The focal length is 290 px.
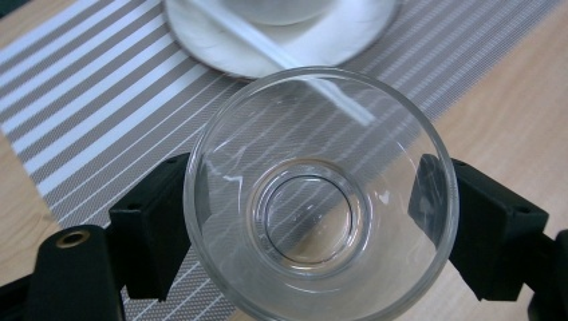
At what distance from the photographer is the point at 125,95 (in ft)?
0.764

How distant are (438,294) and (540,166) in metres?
0.112

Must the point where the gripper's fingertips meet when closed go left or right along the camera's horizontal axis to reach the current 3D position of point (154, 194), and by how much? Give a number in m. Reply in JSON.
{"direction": "left", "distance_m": 0.042}

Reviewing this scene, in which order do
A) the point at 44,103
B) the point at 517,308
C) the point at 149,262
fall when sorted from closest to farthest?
the point at 149,262 → the point at 517,308 → the point at 44,103

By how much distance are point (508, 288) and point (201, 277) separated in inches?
6.48

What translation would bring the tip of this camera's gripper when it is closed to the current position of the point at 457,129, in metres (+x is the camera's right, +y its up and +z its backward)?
(0.114, 0.030, -0.092)

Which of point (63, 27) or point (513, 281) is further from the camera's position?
point (63, 27)

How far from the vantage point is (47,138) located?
226 mm

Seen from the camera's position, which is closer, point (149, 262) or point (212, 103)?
point (149, 262)

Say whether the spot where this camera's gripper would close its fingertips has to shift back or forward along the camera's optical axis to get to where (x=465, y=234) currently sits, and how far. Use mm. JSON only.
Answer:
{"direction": "back", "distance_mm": 35}

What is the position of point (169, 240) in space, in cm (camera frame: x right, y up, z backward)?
(-3.0, -2.1, -7.7)

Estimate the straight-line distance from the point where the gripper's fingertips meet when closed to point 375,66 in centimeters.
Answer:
15.1

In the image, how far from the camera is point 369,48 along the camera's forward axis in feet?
0.697

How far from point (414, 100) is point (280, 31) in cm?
11.5

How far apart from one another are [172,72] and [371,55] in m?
0.160

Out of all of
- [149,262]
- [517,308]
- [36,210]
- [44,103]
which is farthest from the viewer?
[44,103]

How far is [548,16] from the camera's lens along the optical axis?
22.8cm

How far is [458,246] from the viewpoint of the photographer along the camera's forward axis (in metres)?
0.082

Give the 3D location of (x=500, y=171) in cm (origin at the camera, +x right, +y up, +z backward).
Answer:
(14.6, -0.7, -19.4)

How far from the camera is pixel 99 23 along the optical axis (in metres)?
0.257

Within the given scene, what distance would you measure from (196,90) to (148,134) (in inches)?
1.98

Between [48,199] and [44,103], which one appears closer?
[48,199]

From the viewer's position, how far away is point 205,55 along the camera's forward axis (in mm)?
215

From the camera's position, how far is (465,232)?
0.079 meters

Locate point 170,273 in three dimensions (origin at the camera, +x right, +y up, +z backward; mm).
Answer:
(-30, -30, -77)

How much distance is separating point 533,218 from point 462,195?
1.6 centimetres

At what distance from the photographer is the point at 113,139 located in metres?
0.222
